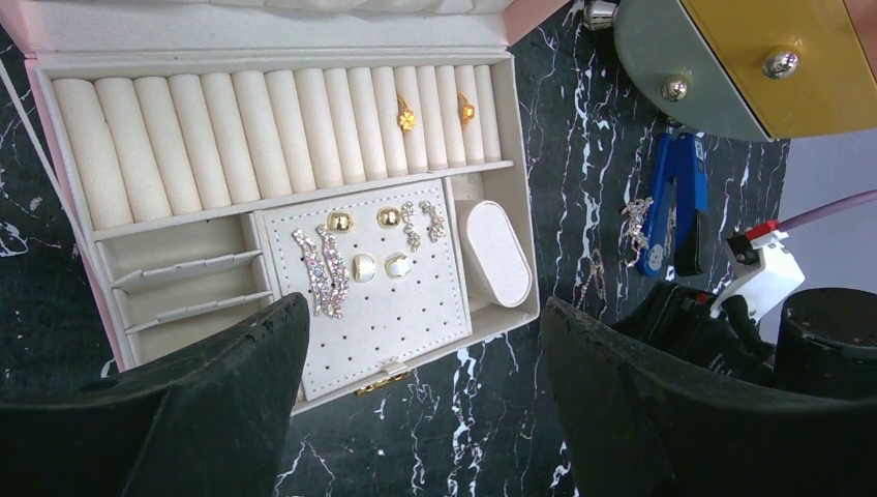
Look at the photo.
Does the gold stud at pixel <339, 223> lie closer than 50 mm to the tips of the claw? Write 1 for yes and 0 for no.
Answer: 0
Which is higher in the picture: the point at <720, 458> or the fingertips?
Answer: the fingertips
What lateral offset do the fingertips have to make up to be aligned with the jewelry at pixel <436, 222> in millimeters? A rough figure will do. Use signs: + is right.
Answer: 6
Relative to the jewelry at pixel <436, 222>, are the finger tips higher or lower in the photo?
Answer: lower
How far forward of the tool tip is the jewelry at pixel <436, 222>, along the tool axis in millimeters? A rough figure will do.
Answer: 95
